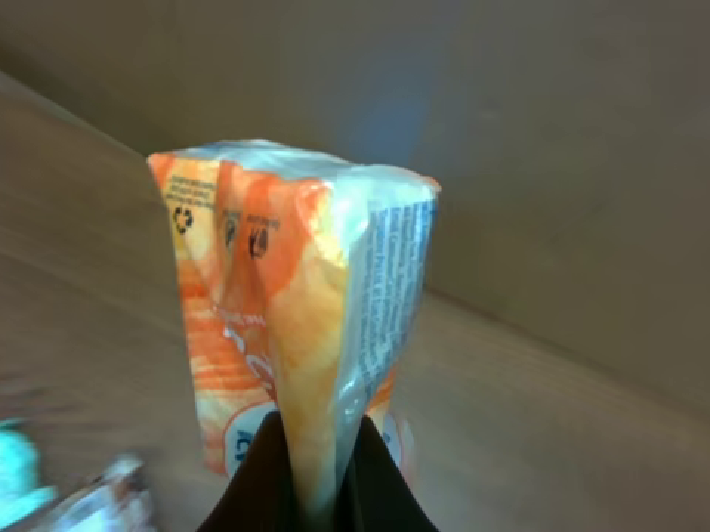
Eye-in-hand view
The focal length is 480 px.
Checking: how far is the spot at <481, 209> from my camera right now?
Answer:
Roughly 0.389 m.
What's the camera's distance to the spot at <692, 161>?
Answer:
Roughly 0.294 m.
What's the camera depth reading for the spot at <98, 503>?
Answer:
Roughly 0.343 m.
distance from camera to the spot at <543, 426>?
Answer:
Roughly 0.459 m.
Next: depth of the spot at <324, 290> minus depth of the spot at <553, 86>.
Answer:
Roughly -0.229 m.
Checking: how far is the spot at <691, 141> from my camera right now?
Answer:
Roughly 0.286 m.
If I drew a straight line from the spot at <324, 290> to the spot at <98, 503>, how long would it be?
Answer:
Roughly 0.374 m.
